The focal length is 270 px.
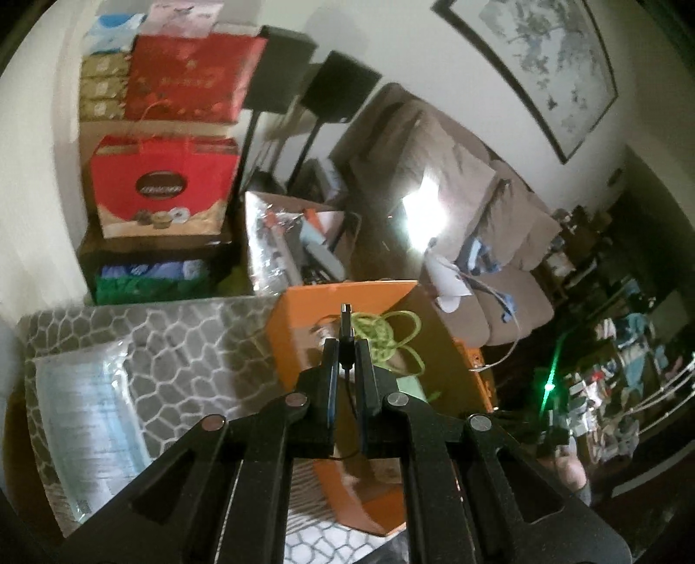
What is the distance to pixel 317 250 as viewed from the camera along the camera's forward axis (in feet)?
2.32

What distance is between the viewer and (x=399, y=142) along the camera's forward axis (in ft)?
2.86

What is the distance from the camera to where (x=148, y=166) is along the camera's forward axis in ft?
1.24

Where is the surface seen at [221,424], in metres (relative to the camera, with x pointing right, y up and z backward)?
(-0.036, -0.042, -0.063)

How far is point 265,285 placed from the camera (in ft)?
1.90

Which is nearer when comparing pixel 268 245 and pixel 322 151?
pixel 268 245

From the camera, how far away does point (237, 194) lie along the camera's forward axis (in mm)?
825

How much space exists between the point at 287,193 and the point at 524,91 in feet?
4.42

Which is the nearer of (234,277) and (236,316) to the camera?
(236,316)

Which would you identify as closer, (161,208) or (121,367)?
(121,367)

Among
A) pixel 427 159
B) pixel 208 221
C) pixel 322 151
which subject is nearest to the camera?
pixel 208 221

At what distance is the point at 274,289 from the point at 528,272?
2.08 meters

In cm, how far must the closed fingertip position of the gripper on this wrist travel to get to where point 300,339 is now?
25.2

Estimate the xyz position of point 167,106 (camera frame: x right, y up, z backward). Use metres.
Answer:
(-0.362, 0.353, -0.370)

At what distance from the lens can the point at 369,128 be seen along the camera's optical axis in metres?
0.94

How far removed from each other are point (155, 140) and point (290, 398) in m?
0.56

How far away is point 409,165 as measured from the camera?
858 millimetres

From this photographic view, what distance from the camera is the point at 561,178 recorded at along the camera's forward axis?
1.61 m

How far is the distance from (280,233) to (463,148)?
2.708 ft

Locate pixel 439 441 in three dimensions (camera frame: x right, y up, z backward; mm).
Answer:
(25, -42, -58)

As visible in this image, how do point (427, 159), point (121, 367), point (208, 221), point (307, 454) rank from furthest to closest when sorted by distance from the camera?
point (427, 159) > point (208, 221) > point (121, 367) > point (307, 454)

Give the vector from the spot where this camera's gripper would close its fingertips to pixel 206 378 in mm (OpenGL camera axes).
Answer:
(-165, -83, -144)

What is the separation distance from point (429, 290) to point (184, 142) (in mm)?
846

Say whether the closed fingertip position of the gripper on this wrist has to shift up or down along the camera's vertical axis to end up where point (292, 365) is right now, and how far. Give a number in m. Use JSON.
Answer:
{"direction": "down", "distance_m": 0.058}

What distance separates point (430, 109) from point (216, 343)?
1013 mm

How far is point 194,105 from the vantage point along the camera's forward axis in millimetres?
401

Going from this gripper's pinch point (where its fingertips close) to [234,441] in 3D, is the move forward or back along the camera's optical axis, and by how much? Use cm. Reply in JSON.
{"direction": "back", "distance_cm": 6.7}
